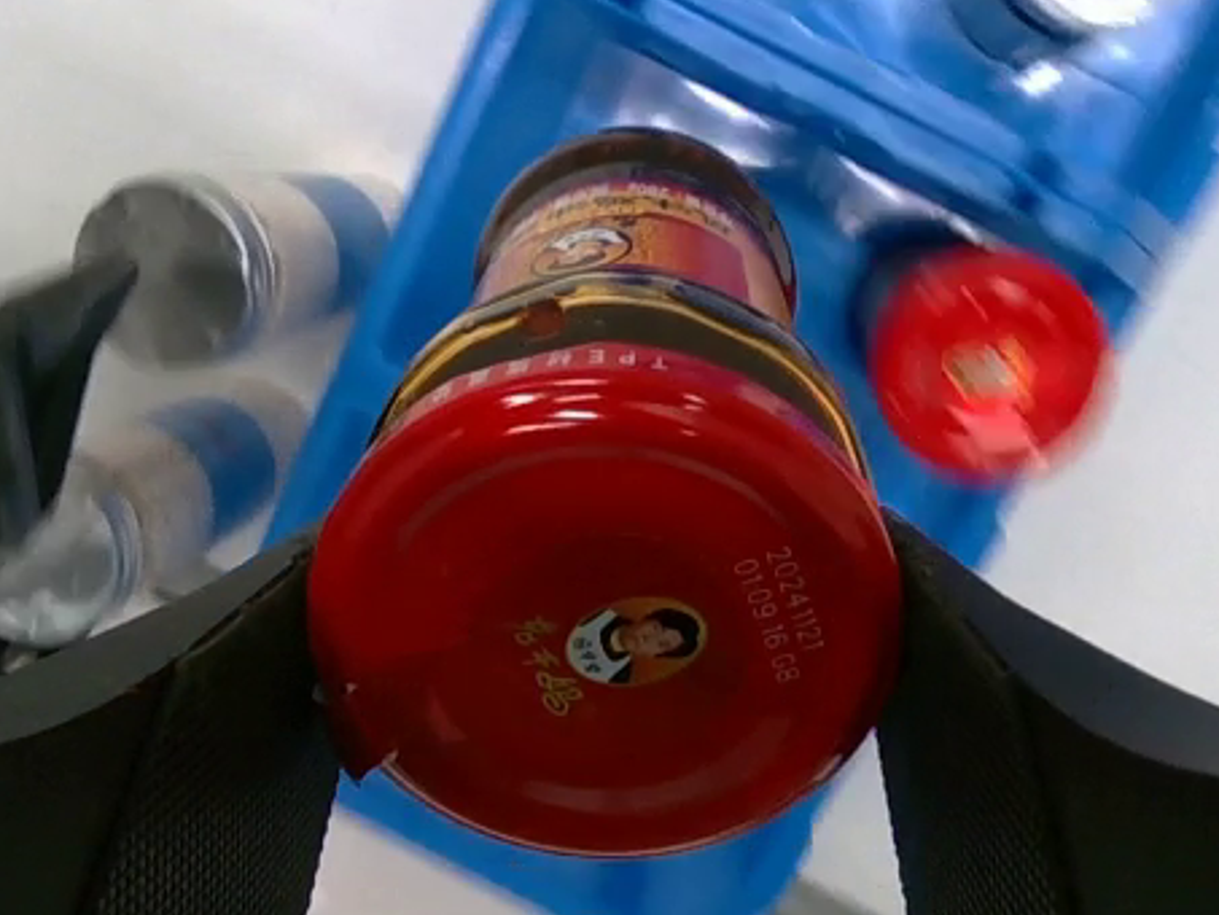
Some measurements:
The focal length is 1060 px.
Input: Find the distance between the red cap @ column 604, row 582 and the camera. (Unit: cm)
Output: 10.9cm
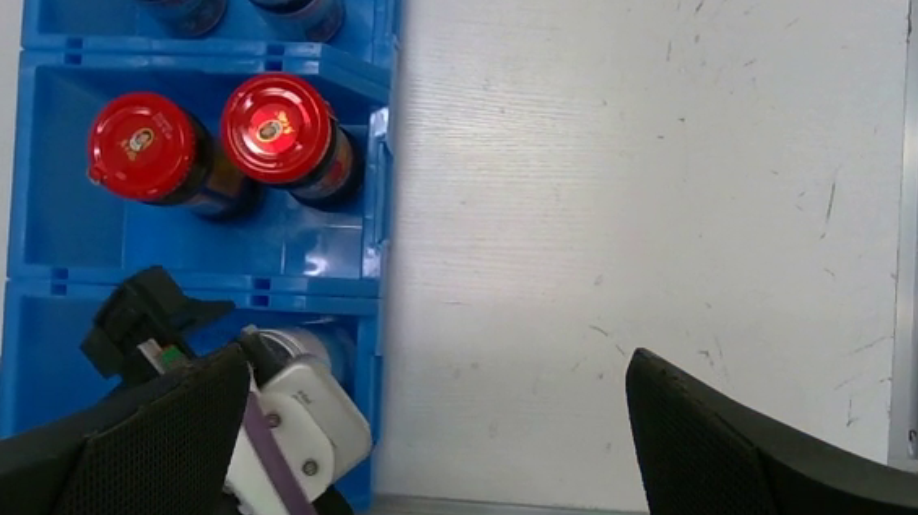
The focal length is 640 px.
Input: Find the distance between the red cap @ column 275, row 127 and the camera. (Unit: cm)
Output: 38.0cm
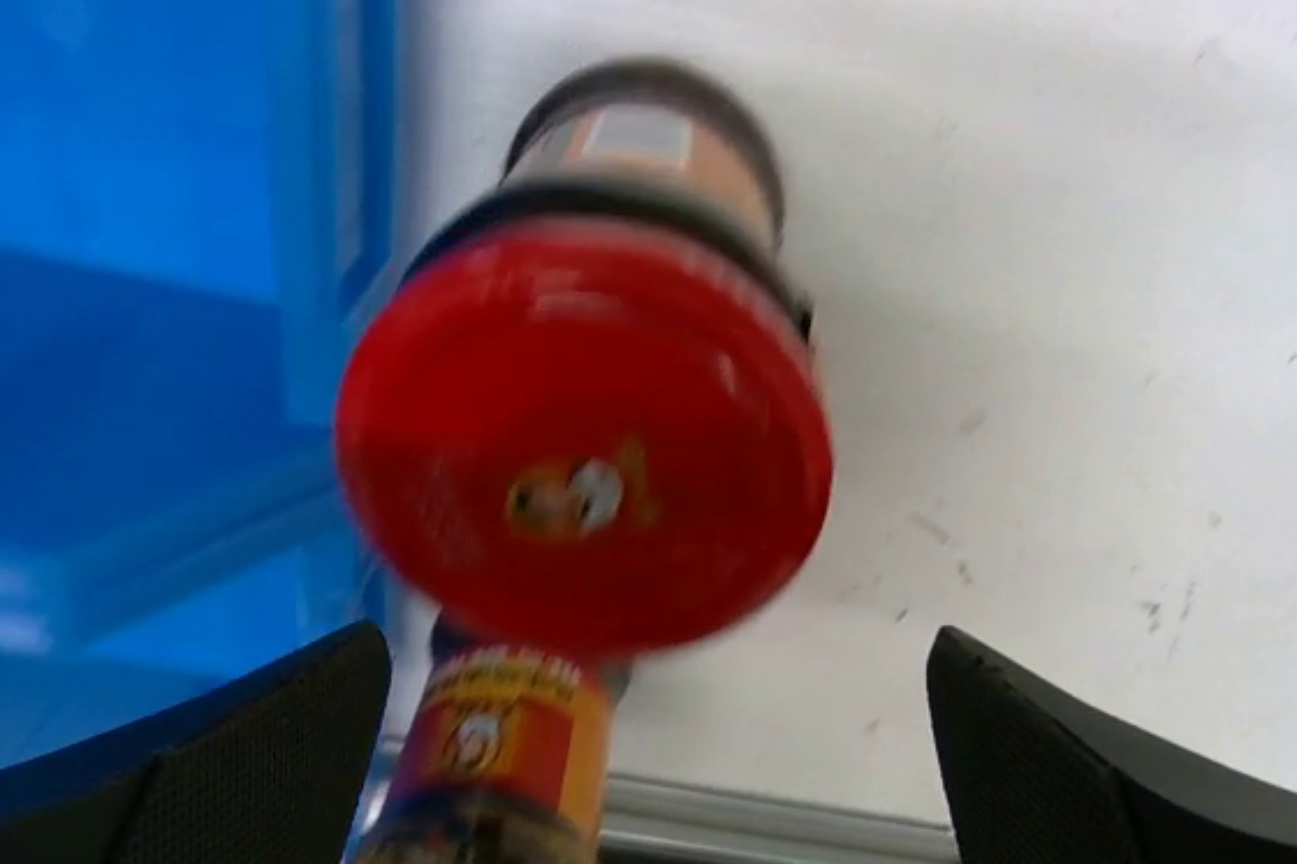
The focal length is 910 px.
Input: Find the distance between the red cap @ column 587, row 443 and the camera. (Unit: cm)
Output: 11.5cm
